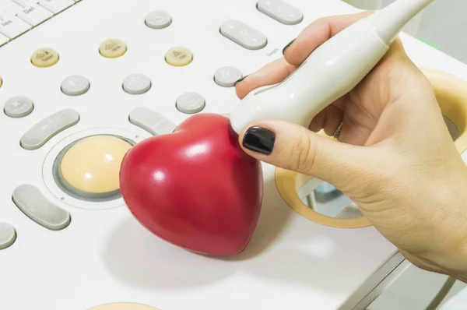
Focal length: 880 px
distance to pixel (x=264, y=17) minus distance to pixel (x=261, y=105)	135 millimeters
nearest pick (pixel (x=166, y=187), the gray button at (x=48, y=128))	pixel (x=166, y=187)
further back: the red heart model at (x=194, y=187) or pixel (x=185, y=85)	pixel (x=185, y=85)
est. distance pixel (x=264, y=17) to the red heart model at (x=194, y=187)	179 millimeters
